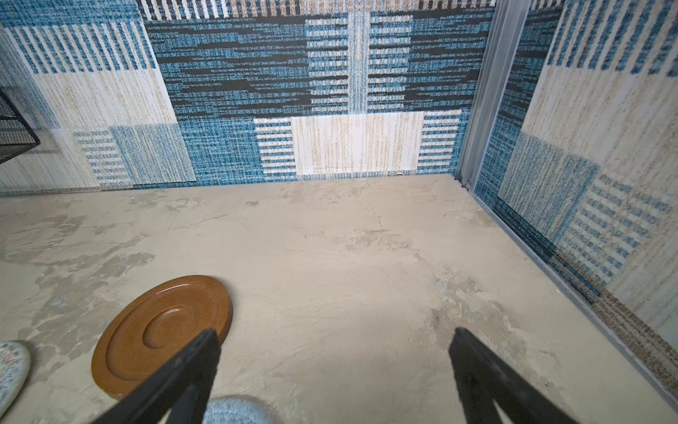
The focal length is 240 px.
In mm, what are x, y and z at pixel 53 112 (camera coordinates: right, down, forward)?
(-512, -165, 432)

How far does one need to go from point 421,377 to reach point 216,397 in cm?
16.2

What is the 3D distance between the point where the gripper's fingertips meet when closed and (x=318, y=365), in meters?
0.126

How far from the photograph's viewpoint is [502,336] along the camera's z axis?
0.218m

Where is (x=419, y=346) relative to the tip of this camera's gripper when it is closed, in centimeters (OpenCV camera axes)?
(7.4, 6.3, 11.6)

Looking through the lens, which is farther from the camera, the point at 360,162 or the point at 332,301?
the point at 360,162

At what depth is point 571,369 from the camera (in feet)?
0.643

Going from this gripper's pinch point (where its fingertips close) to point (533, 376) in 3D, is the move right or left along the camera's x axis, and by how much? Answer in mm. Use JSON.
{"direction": "right", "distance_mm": 160}

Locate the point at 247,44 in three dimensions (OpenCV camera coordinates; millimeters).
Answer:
(-144, -255, 393)

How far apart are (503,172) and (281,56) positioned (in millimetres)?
425

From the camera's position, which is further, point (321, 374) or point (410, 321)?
point (410, 321)

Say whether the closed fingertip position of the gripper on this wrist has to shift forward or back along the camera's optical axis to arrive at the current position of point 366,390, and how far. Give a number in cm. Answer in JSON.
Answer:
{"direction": "forward", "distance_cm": 9.0}

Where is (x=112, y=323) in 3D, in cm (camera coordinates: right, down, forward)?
(-20.9, 10.0, 22.4)

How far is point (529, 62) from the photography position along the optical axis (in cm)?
34.8

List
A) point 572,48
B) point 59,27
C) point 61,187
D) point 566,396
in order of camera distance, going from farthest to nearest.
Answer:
1. point 61,187
2. point 59,27
3. point 572,48
4. point 566,396

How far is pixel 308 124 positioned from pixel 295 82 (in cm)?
7.0

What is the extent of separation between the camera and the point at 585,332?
218mm

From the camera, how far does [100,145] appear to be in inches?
18.22

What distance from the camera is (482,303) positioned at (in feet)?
0.804

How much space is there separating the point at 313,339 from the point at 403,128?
0.390 m

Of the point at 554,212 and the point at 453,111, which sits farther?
the point at 453,111

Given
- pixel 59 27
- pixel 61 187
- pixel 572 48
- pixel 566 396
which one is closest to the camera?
pixel 566 396

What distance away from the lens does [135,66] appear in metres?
0.404

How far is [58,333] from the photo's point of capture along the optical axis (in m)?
0.228

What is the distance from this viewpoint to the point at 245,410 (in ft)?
0.576

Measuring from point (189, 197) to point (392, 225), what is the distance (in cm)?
35.8

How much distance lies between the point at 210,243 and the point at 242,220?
56 millimetres
